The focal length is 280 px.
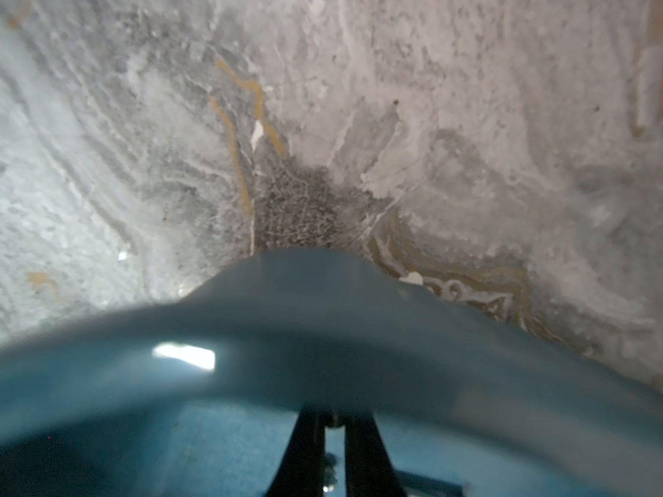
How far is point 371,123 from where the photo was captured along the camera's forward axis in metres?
0.08

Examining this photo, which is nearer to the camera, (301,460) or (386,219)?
(301,460)

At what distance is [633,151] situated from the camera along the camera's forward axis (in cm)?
8.0

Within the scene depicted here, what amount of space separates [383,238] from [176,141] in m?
0.07

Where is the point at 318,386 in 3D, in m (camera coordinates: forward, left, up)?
(0.086, 0.004, -0.039)

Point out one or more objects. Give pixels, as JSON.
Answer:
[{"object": "screw", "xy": [330, 471]}]

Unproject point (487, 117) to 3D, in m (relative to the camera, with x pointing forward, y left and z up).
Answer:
(0.078, -0.045, 0.035)

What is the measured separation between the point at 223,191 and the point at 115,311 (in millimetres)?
53

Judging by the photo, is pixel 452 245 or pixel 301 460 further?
pixel 452 245

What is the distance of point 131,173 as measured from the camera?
0.270 feet

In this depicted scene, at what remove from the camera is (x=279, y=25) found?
73 millimetres

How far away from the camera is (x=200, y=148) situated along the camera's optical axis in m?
0.08

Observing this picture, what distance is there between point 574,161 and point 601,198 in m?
0.01

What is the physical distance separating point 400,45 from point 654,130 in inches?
3.06

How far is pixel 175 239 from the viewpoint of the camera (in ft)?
0.28

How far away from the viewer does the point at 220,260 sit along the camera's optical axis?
8.8 cm

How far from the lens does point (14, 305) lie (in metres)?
0.09
